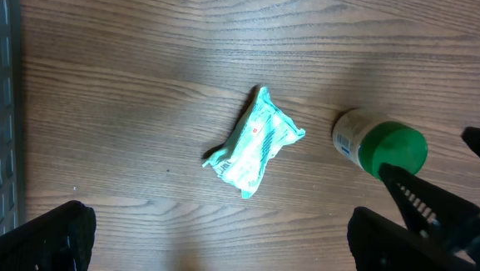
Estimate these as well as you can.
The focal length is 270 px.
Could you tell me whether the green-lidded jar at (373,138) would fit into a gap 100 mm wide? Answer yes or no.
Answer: Yes
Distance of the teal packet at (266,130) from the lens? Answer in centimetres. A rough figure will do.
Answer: 31 cm
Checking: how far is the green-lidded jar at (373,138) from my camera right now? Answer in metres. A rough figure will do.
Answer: 0.29 m
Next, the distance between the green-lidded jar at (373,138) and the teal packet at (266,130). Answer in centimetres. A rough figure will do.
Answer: 11 cm
